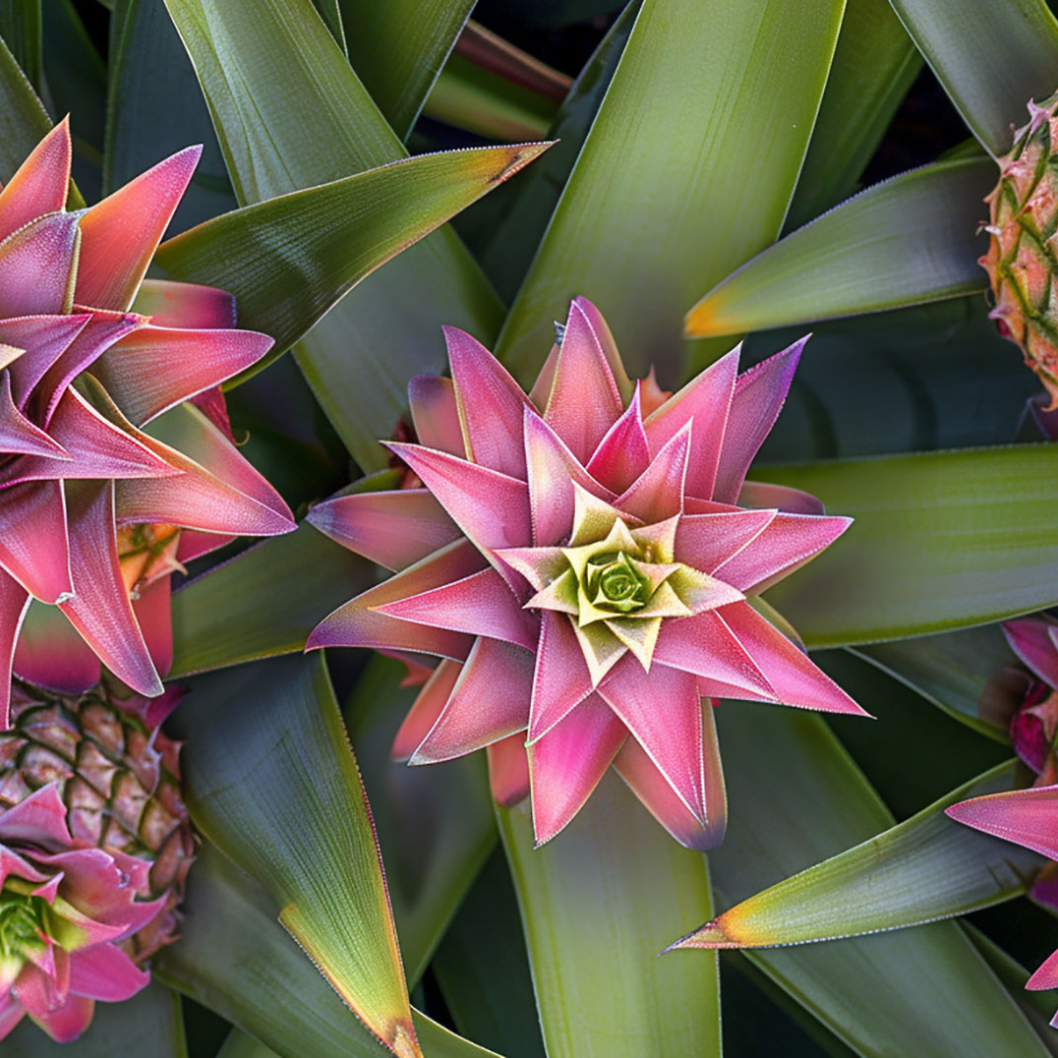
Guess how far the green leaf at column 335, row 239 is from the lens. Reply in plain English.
The camera is separated from the green leaf at column 335, row 239 by 12.6 inches.
